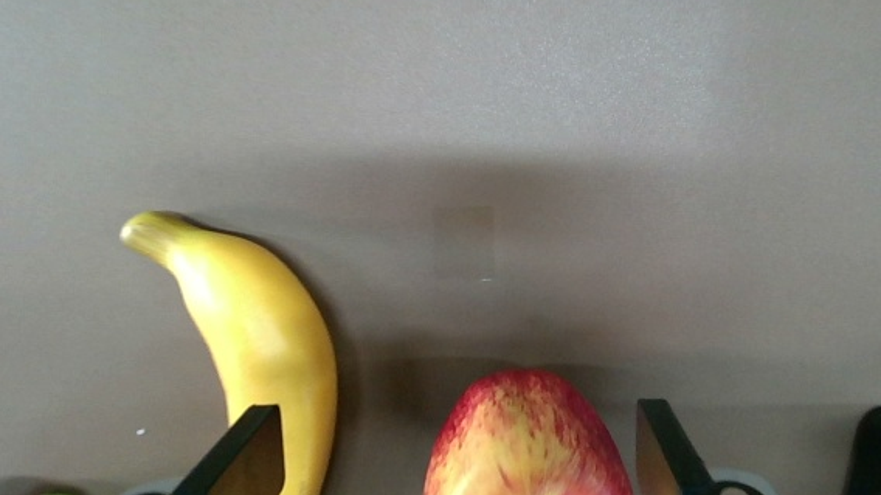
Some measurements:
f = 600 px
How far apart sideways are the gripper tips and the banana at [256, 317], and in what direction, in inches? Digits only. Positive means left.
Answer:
3
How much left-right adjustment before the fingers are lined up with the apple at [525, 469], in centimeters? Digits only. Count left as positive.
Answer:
-2
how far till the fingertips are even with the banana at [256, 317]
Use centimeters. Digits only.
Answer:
5
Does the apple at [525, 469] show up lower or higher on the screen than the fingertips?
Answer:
Lower.
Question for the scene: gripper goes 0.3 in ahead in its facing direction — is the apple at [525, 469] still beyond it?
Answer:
Yes.
